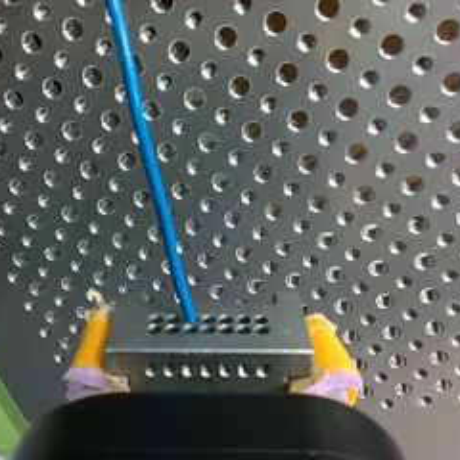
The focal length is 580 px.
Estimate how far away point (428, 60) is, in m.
0.224
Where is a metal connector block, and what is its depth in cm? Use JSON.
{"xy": [240, 351], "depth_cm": 11.1}
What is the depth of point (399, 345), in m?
0.297
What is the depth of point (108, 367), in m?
0.111
